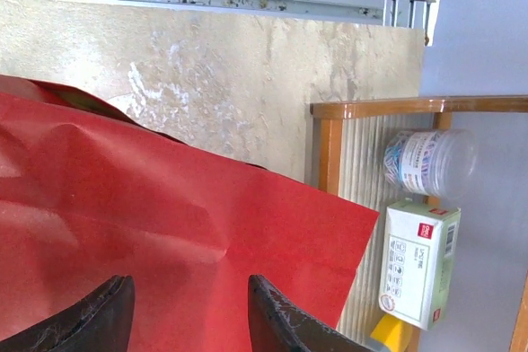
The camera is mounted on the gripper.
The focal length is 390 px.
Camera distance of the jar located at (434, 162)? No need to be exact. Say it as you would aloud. thirty-one centimetres
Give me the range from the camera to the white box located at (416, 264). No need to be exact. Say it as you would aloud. thirty-six centimetres
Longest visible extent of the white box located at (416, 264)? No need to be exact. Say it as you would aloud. twelve centimetres
